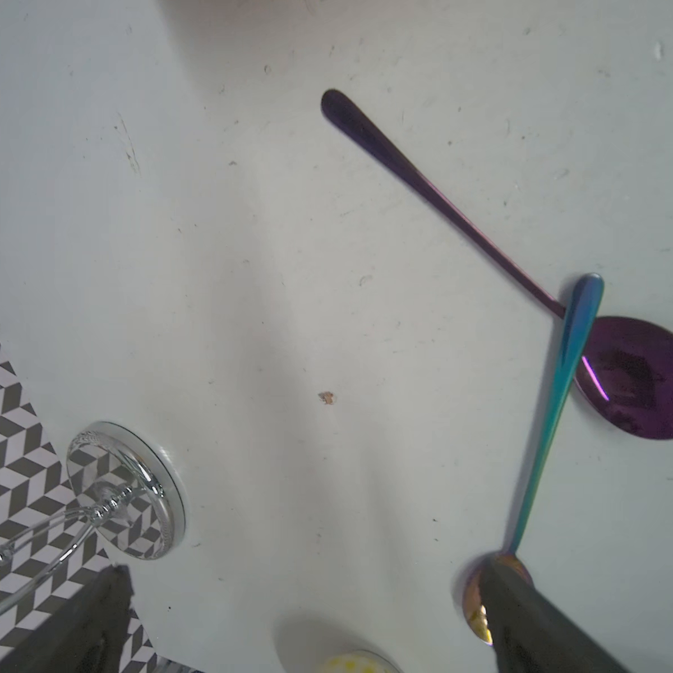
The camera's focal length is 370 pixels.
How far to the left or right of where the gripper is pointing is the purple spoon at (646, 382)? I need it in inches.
My estimate is 6.0 inches right.
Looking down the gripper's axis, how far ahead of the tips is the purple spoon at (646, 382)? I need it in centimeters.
About 7.7 centimeters.
